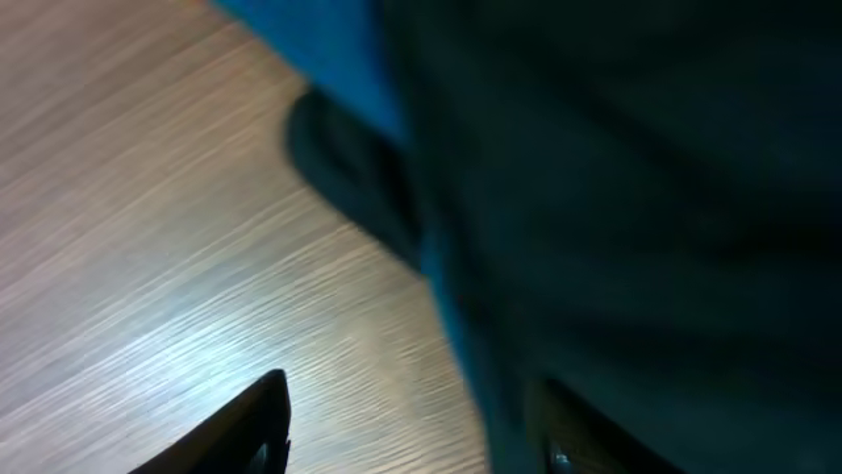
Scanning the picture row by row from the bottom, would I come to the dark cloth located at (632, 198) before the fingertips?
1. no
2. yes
1. no
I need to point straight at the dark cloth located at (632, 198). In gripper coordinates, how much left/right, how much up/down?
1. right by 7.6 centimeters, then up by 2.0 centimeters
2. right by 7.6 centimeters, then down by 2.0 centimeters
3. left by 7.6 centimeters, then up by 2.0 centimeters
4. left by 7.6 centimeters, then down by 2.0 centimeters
1. right by 7.6 centimeters, then up by 2.0 centimeters
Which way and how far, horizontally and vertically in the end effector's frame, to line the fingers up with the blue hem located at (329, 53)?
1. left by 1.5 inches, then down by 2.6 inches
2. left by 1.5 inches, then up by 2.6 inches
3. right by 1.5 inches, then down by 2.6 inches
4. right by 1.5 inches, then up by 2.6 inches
2. left by 1.5 inches, then up by 2.6 inches
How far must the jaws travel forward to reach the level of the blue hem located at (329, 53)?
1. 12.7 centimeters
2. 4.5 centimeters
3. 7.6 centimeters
1. 12.7 centimeters
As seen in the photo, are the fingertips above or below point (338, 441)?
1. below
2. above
2. above
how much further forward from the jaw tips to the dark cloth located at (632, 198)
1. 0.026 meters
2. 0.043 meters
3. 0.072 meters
3. 0.072 meters
